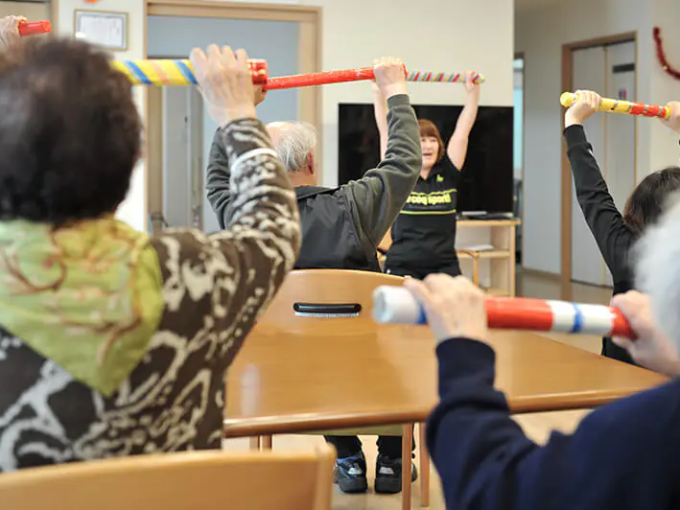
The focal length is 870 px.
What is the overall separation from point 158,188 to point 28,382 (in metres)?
7.74

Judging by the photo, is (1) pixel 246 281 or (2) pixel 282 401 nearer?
(1) pixel 246 281

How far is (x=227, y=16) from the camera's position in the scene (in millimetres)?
6028

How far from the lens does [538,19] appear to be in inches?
338

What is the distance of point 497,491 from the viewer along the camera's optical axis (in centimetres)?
87

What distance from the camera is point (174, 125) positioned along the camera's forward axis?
8.49 meters

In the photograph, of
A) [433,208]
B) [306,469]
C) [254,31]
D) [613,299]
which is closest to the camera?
[306,469]

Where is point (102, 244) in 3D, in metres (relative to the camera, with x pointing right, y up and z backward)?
(-0.26, 0.01, -0.95)

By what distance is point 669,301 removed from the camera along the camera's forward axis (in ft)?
2.70

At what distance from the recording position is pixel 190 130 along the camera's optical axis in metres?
8.50

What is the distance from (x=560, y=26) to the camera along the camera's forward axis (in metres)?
8.30

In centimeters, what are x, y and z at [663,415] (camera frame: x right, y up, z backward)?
(29, -14, -77)

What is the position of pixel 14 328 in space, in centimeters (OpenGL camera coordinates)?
(-34, -8, -91)

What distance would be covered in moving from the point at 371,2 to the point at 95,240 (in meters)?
5.56

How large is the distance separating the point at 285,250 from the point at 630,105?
6.35ft

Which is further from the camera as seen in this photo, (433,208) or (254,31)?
(254,31)

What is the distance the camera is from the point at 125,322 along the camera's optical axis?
3.09 feet

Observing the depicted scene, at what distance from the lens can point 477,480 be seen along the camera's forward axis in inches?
35.4

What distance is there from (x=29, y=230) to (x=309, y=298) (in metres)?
1.29

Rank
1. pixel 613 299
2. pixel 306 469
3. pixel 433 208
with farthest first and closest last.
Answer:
pixel 433 208 → pixel 613 299 → pixel 306 469

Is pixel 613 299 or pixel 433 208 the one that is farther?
pixel 433 208

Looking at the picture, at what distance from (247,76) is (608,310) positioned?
0.58 meters

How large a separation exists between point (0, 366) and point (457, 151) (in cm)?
342
